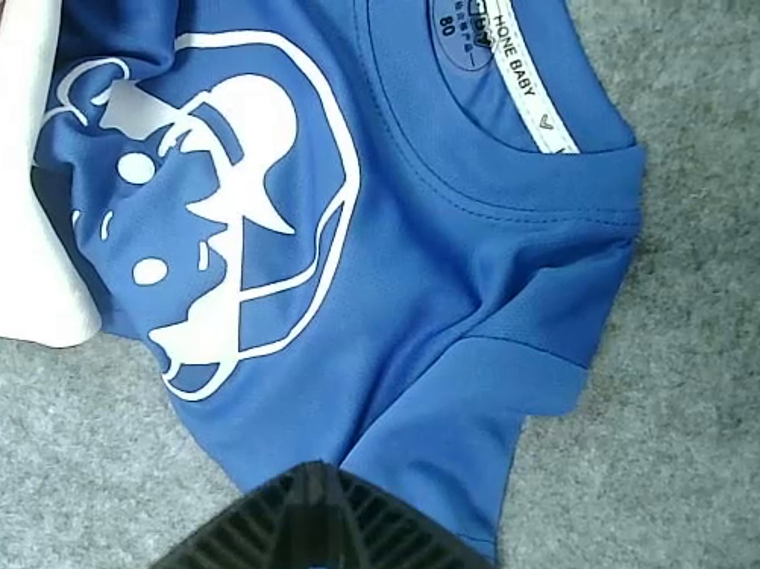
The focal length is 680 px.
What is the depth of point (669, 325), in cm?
23.2
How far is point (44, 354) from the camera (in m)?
0.264
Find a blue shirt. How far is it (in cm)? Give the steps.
Pixel: (355, 211)
Opposite edges: (85, 277), (622, 277)
Size in the image = 622 - 85 = 537 px
Actual size: about 18.0 cm
Depth = focal length * actual size / size in the image = 680 * 18.0 / 537 = 22.8 cm
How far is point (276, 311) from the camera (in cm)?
22.7
